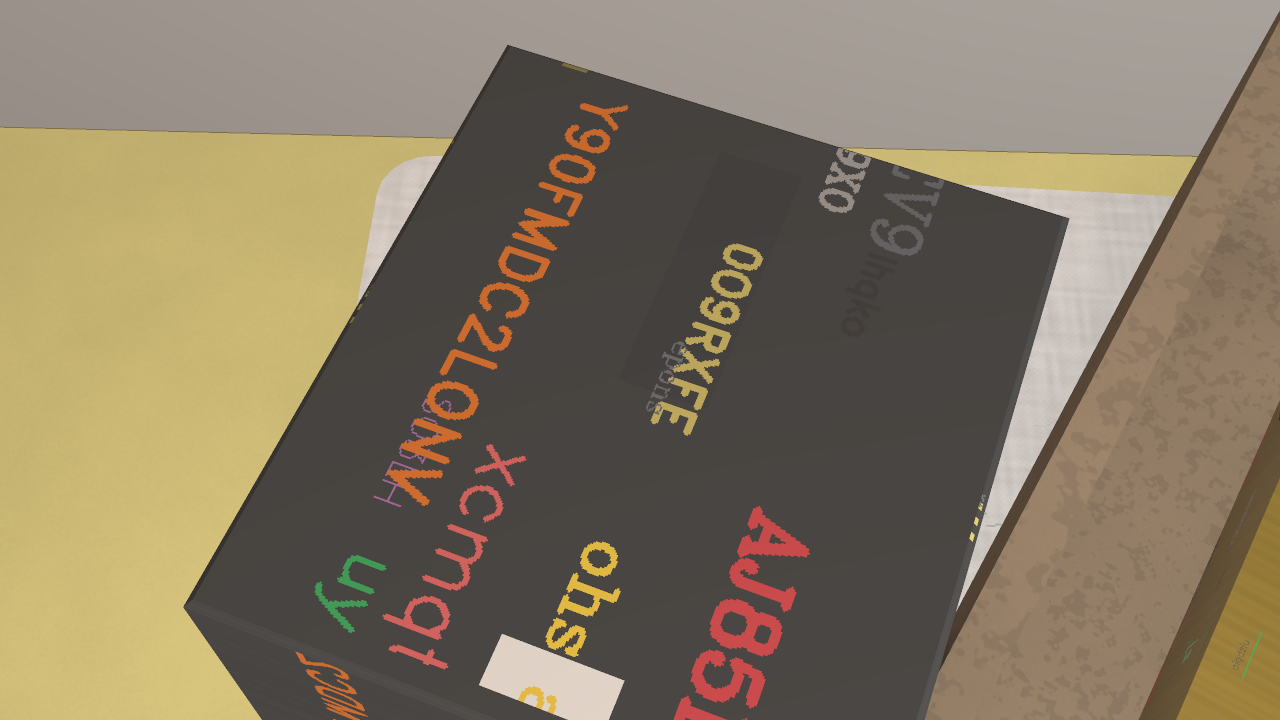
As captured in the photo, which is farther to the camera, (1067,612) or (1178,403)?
(1178,403)

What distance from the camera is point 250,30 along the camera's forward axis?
2.362 ft

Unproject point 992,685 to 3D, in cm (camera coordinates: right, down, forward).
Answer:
(5.5, 5.1, 22.8)

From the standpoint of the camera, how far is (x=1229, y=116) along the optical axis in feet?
0.94

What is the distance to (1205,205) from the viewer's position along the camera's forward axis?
0.28 metres

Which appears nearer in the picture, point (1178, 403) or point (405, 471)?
point (405, 471)

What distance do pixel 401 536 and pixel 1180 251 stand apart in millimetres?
181

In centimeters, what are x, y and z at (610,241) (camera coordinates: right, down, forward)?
(-0.3, -1.3, 16.3)

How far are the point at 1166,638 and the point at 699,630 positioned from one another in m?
0.25

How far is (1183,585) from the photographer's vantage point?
362 millimetres

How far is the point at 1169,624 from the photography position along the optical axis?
35.7cm

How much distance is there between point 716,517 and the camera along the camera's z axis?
146 mm

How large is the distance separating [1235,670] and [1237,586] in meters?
0.02

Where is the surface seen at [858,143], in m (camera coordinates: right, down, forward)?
(0.118, -0.117, 0.789)

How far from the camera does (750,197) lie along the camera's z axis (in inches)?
6.54

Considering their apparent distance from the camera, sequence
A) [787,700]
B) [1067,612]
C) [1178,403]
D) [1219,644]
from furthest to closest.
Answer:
[1178,403], [1067,612], [1219,644], [787,700]

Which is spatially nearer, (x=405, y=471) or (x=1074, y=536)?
(x=405, y=471)

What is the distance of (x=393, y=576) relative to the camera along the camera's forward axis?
0.14m

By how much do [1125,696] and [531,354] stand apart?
24.5 centimetres

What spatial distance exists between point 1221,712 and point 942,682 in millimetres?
112

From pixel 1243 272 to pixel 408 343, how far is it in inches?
12.66

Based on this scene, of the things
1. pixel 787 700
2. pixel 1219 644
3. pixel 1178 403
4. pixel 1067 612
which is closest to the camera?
pixel 787 700

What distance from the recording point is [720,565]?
14.3 cm
